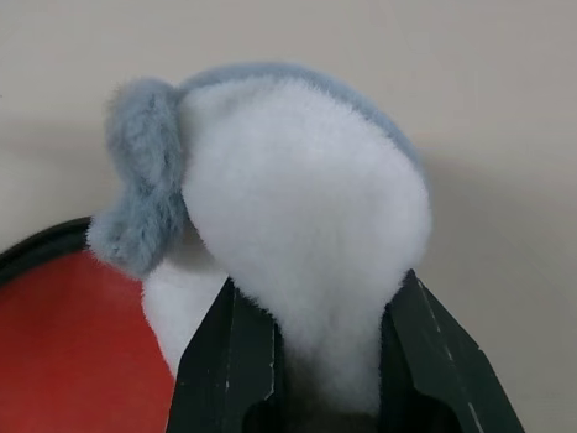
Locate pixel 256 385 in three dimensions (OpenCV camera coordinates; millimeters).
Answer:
(-4, 20, 58)

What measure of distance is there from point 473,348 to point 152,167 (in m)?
0.052

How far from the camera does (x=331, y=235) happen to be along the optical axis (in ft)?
0.223

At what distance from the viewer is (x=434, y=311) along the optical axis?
6.8cm

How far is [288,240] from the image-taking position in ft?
0.220

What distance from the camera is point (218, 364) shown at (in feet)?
0.199

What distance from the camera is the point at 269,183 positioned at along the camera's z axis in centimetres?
6.8

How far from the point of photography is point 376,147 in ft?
0.241

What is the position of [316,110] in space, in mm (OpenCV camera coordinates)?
(4, -16, 74)

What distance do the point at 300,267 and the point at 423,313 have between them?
18 millimetres

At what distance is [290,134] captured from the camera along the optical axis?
0.070 meters

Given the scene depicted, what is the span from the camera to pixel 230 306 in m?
0.068

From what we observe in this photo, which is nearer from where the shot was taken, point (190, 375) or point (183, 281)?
point (190, 375)

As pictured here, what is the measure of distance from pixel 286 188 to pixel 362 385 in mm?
29

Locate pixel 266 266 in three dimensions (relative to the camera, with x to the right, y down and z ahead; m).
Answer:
(-0.003, 0.007, 0.066)

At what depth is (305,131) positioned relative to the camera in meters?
0.071

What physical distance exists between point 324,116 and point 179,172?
0.077ft
